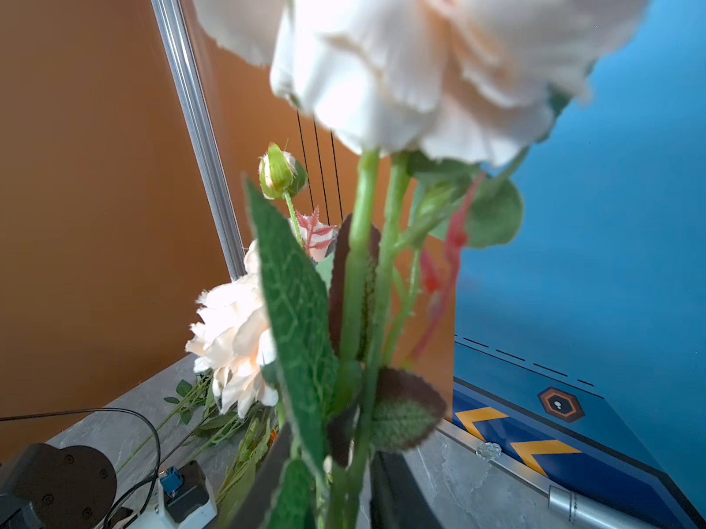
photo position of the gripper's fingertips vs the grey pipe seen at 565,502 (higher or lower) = higher
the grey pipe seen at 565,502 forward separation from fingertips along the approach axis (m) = 0.139
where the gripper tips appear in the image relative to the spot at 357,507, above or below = above
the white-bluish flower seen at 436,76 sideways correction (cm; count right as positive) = 1.6
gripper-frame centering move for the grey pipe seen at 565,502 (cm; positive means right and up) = (28.0, -32.2)
